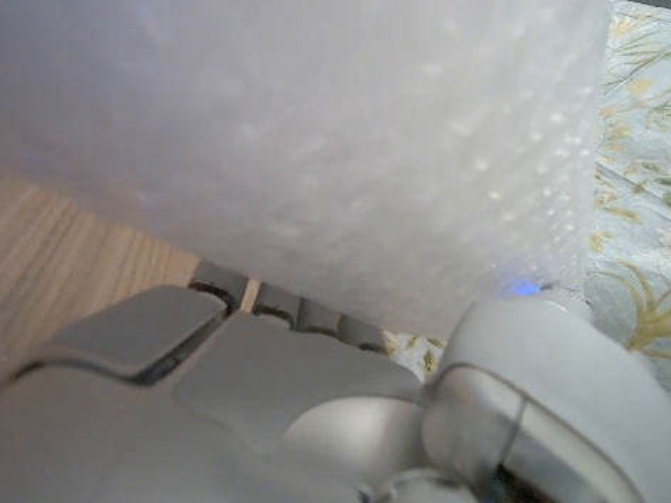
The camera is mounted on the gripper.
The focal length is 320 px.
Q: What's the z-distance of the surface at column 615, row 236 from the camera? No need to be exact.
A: Close to 47 cm.
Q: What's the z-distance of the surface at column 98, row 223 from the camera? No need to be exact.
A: Close to 21 cm.
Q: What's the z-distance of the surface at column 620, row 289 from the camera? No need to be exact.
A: Close to 42 cm.
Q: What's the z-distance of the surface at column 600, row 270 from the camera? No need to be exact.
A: Close to 44 cm.
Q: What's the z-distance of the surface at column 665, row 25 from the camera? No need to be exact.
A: Close to 62 cm.
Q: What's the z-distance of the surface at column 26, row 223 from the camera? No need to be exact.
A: Close to 17 cm.
